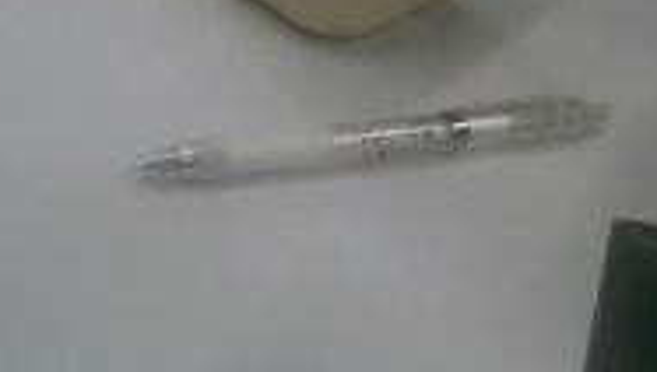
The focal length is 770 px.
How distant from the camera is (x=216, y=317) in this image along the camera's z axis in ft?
0.576

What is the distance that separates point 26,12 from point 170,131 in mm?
74

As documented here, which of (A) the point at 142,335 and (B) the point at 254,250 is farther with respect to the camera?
(B) the point at 254,250

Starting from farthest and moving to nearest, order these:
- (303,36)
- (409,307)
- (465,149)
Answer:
1. (303,36)
2. (465,149)
3. (409,307)

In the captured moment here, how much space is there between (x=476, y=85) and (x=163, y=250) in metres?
0.129

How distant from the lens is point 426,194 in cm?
22.2

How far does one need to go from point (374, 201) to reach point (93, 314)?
85 millimetres

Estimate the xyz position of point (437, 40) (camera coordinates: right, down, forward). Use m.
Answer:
(0.036, -0.051, 0.281)

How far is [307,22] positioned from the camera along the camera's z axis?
256 mm

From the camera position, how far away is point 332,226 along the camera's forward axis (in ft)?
0.675

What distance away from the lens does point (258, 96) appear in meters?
0.238

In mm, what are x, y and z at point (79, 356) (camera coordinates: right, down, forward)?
(-54, 37, 160)

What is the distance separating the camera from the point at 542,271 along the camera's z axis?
211 millimetres

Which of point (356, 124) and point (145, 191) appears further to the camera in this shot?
point (356, 124)

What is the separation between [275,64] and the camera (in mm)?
251

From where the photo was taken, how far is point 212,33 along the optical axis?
25.7 cm

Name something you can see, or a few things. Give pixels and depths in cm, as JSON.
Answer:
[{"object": "pen", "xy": [374, 138], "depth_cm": 22.2}]
